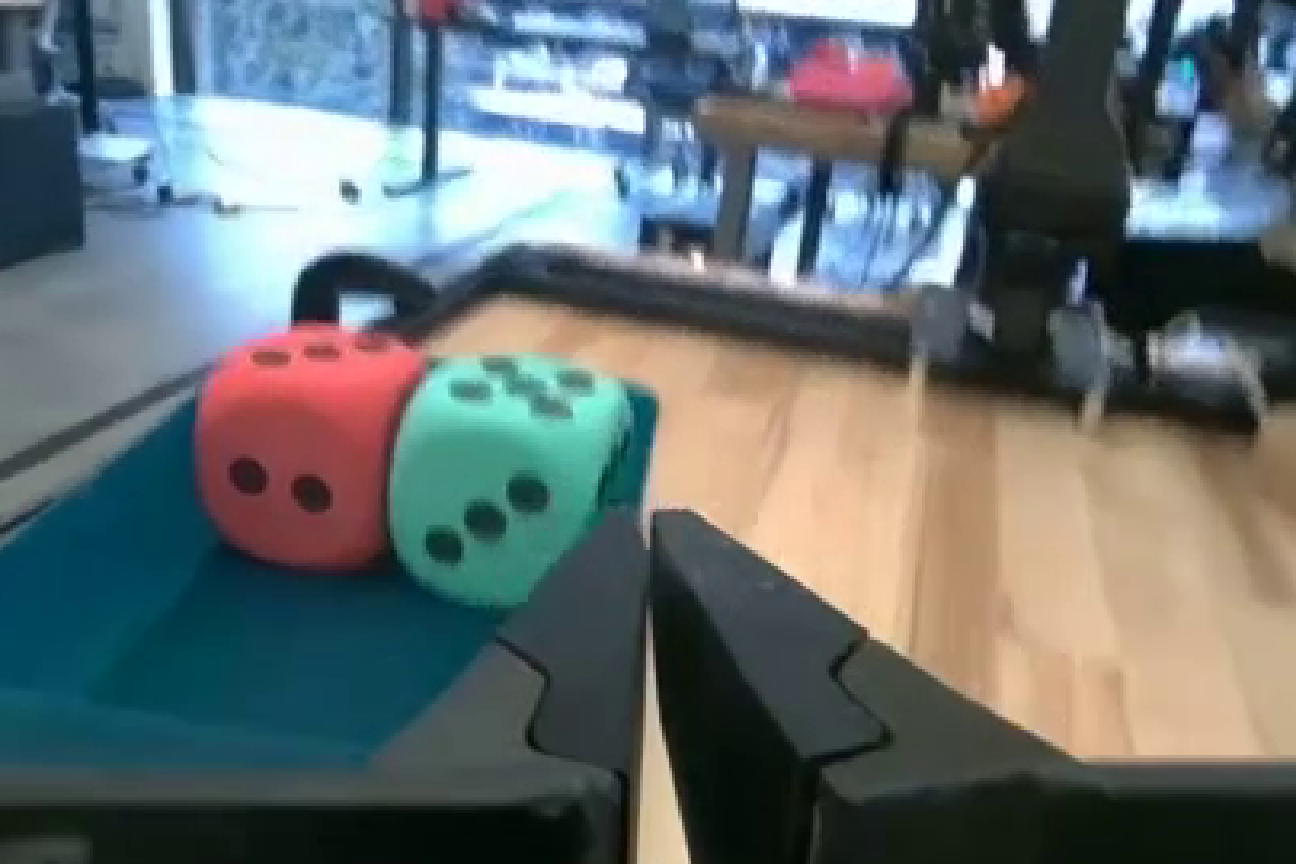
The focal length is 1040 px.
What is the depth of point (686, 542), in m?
0.096
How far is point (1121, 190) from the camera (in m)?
0.607
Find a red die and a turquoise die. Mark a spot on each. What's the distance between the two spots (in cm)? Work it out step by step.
Red die: pixel (299, 449), depth ≈ 39.6 cm
Turquoise die: pixel (504, 475), depth ≈ 38.3 cm
Offset across the image ≈ 7.9 cm
Depth offset = 39.6 - 38.3 = 1.3 cm
Straight-line distance = sqrt(offset across the image^2 + depth offset^2) = sqrt(7.9^2 + 1.3^2) = 8.0 cm
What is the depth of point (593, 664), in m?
0.071
